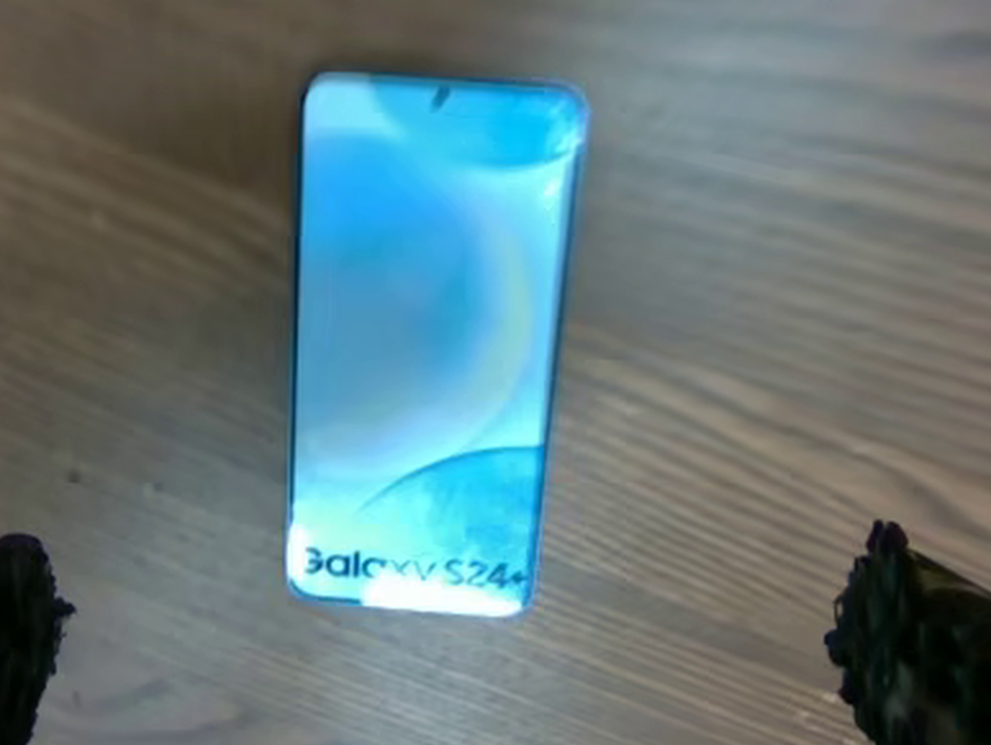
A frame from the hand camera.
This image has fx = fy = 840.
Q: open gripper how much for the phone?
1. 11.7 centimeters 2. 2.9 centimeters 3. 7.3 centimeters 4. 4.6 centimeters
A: 3.
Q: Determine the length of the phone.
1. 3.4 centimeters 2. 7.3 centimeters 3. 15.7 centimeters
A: 3.
